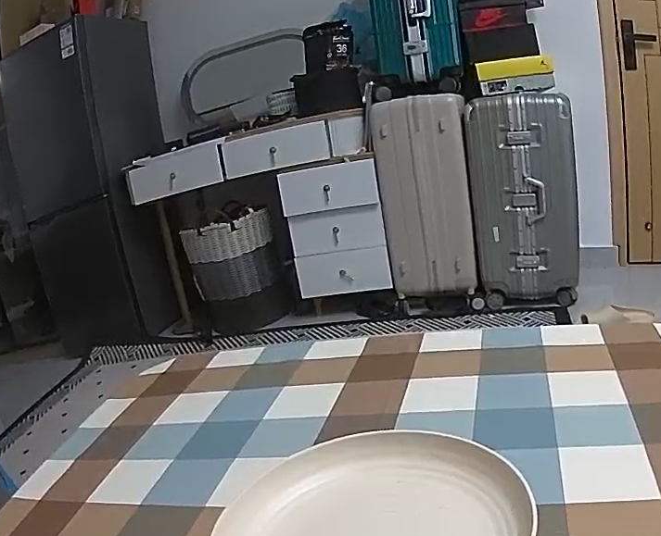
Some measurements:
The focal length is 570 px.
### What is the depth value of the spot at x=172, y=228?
2.394 m

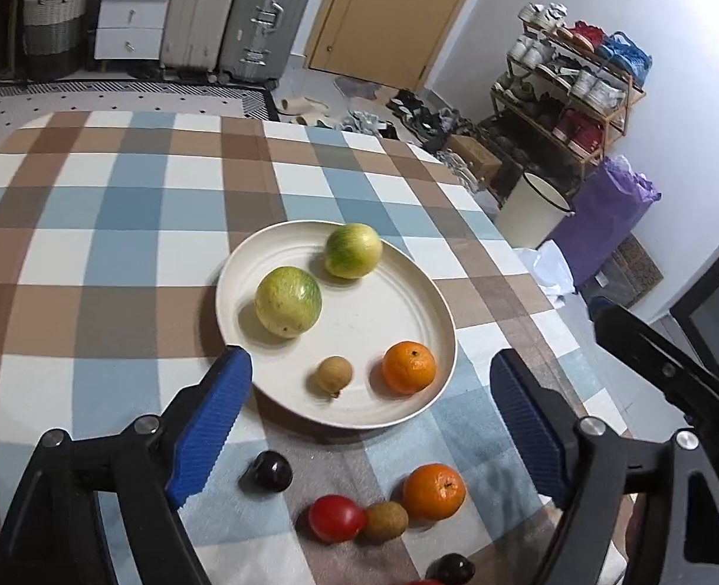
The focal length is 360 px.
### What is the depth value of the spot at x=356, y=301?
0.322 m

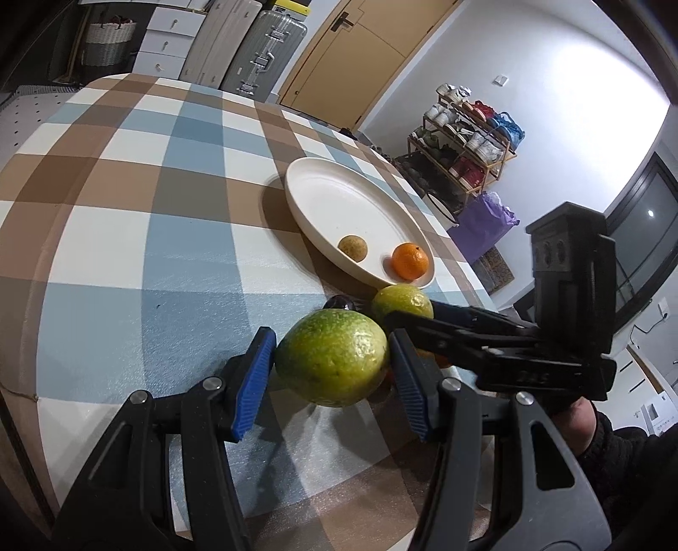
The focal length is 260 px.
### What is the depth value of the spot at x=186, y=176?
0.196 m

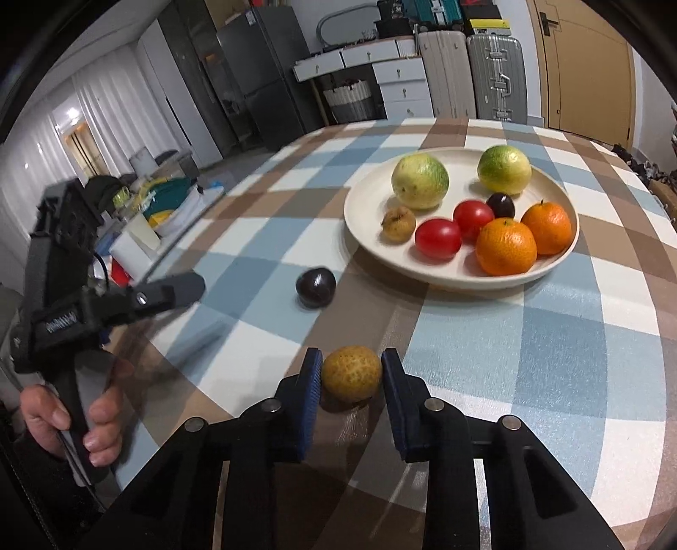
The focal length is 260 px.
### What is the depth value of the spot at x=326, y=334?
0.166 m

